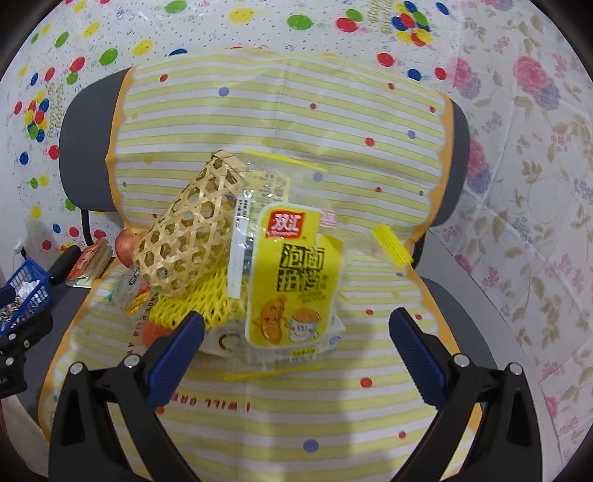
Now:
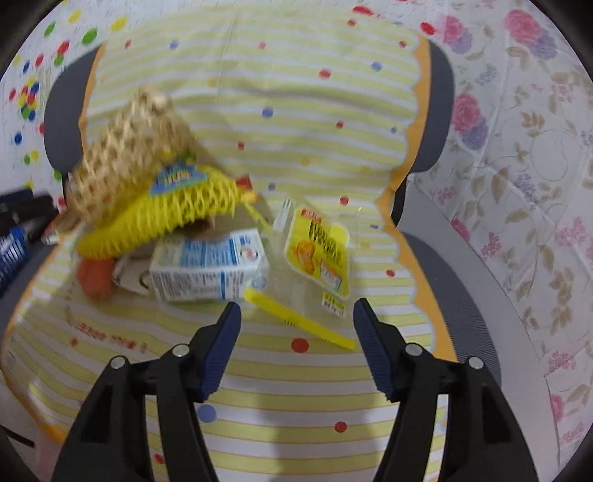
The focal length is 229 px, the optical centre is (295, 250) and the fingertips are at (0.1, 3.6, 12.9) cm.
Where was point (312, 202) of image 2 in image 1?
[347, 255]
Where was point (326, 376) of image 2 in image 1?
[386, 402]
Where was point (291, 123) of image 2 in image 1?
[337, 187]
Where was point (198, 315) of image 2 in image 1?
[291, 372]
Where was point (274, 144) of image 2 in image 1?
[321, 205]
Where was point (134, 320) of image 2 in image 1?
[225, 383]
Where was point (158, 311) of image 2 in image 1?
[249, 372]
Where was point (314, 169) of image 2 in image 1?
[352, 227]
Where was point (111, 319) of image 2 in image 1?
[196, 383]
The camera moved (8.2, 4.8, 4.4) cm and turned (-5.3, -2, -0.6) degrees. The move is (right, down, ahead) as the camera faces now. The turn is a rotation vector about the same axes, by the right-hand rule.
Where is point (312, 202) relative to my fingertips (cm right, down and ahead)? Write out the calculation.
Match in image 1: (347, 255)
Lens distortion: small
With the camera's turn undone = (347, 255) rotated by (5.3, 2, 0.6) degrees = (356, 234)
Disparity in x = 356 - 312 = 44 px
Pixels from centre = 356 - 295 = 61 px
Depth = (focal length * move right - pixels from centre * move ahead) / disparity = (229 * 8.2 - 61 * 4.4) / 44 = (1877.8 - 268.4) / 44 = 1609.4 / 44 = 36.6 cm
Right of the camera = (x - centre x) * depth / focal length = (312 - 295) * 36.6 / 229 = 2.7 cm
Down from the camera = (y - centre y) * depth / focal length = (202 - 250) * 36.6 / 229 = -7.7 cm
Offset = (right, down, depth) - fingertips = (2.7, -7.7, 36.6) - (0.1, 3.6, 12.9) = (2.6, -11.3, 23.7) cm
Between the fingers? no
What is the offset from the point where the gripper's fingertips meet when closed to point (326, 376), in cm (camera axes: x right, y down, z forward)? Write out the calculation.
Match in image 1: (386, 402)
Lens distortion: too large to triangulate
Depth ≈ 16.6 cm
Right of the camera ≈ 2.5 cm
Down from the camera ≈ 10.3 cm
Offset = (right, down, depth) - fingertips = (2.5, 10.3, 16.6) - (0.1, 3.6, 12.9) = (2.4, 6.7, 3.7) cm
Between the fingers? no
